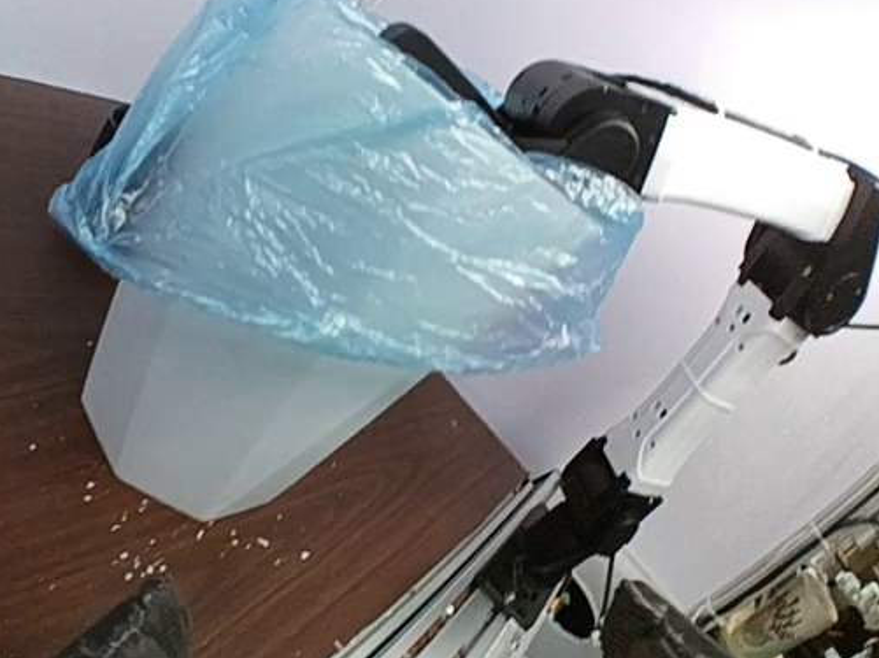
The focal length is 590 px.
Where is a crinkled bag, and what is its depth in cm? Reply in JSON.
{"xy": [292, 183], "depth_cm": 19.7}
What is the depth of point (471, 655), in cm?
40.0
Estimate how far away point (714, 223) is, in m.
0.640
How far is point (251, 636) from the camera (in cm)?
30.6
